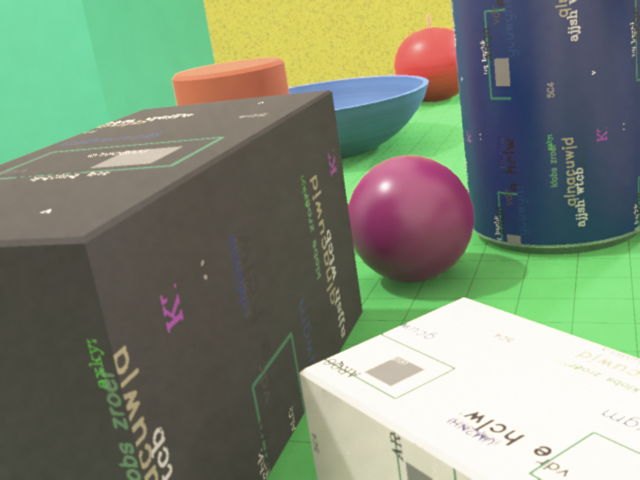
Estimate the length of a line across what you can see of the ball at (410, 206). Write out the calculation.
Physical size ≈ 4.1 cm
Edge pixels: (403, 156), (421, 280)
Size in the image = √((421 − 403)² + (280 − 156)²) = 125 px
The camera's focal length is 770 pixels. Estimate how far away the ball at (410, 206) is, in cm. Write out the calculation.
Depth = focal length × physical size / size in the image = 770 × 4.1 / 125 = 25.3 cm
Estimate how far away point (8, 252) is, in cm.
11.6
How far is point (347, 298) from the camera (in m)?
0.231
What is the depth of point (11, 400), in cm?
12.6
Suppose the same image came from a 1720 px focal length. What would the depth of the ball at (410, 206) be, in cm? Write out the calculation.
Depth = focal length × physical size / size in the image = 1720 × 4.1 / 125 = 56.4 cm
